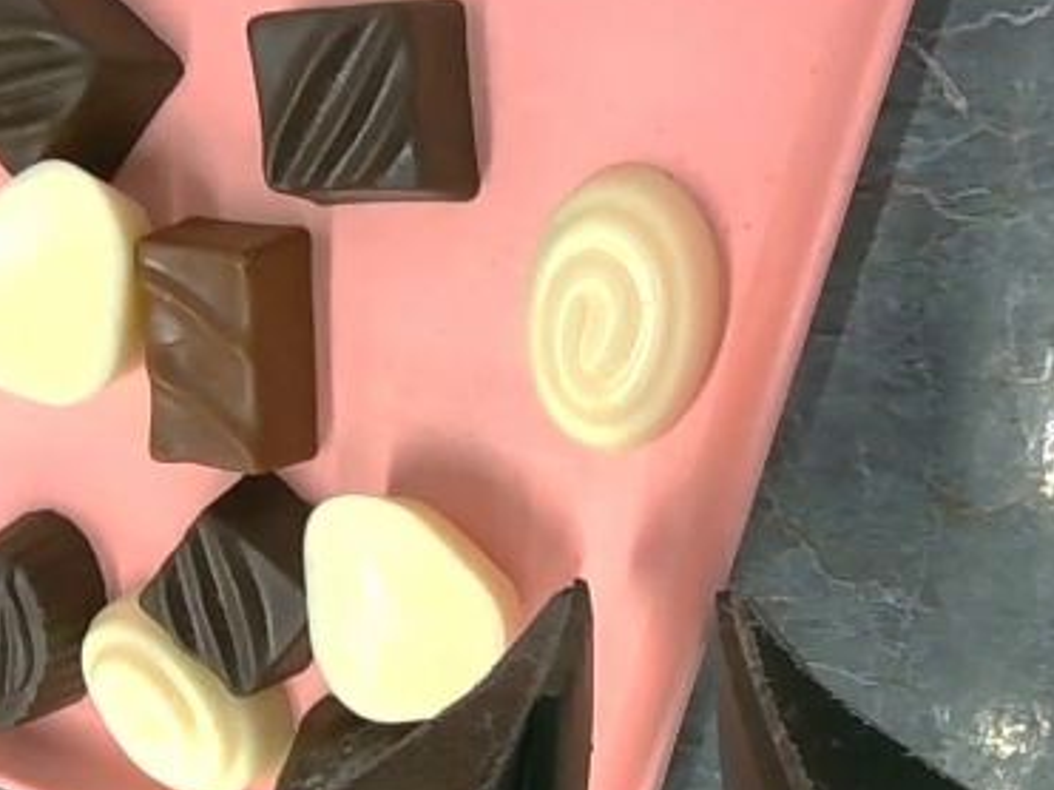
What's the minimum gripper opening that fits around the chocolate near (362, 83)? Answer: I'd estimate 2.9 cm.
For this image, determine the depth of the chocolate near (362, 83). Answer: Depth: 14.6 cm.
